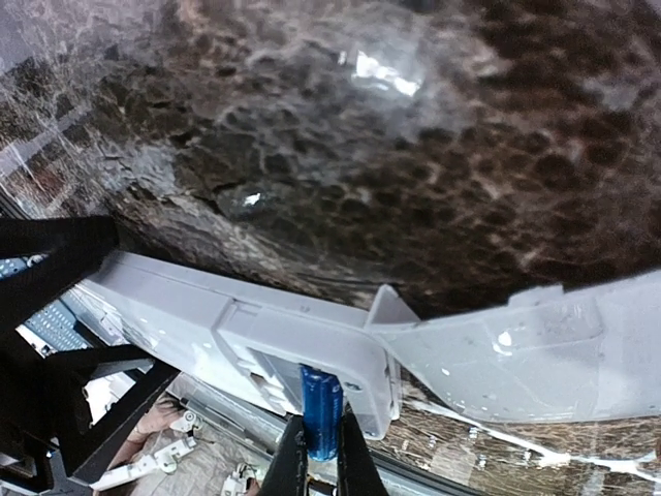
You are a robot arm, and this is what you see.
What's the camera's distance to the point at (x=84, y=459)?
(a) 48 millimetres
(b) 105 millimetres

b

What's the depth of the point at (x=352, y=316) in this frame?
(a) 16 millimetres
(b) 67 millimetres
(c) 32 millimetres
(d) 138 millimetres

b

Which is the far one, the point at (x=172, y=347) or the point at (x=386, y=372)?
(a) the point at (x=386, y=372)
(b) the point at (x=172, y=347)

b

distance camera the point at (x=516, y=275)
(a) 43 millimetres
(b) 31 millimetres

a

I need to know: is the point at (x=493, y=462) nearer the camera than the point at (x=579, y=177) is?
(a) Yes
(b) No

b

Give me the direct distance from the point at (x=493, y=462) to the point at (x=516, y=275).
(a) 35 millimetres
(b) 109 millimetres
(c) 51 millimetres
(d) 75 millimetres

b

